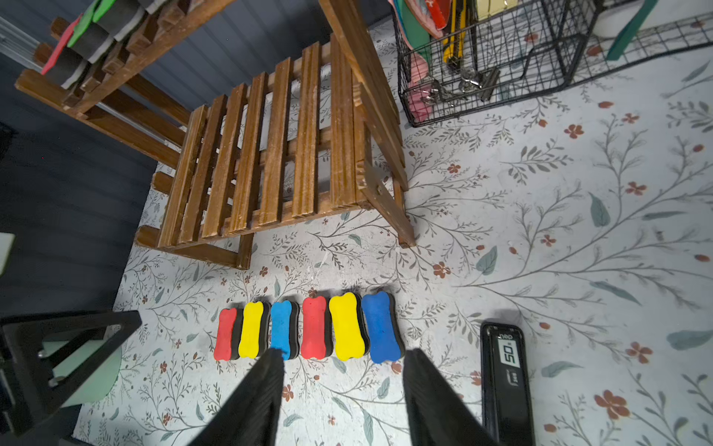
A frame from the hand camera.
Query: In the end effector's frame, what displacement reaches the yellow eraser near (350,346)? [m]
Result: 0.004 m right / 0.172 m down / 0.141 m forward
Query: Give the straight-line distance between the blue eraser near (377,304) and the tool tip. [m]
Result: 0.212 m
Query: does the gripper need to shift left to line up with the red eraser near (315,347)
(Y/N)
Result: Y
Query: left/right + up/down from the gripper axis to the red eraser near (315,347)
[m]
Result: 0.039 m left / 0.190 m down
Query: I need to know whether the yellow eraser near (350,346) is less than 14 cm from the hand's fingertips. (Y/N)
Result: N
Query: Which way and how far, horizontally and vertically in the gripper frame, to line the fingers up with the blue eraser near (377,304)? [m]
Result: 0.037 m right / 0.131 m down
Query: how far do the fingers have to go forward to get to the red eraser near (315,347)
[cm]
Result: 15.3 cm
